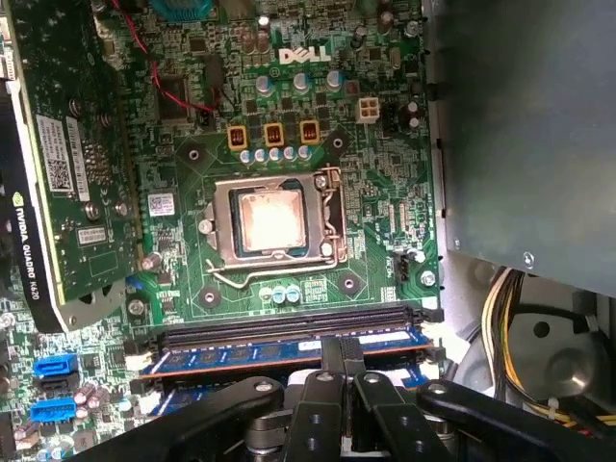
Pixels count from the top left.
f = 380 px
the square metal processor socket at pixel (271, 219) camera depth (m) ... 0.196
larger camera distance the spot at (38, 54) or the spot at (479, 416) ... spot at (38, 54)
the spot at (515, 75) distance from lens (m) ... 0.140
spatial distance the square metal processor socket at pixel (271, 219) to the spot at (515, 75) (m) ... 0.123
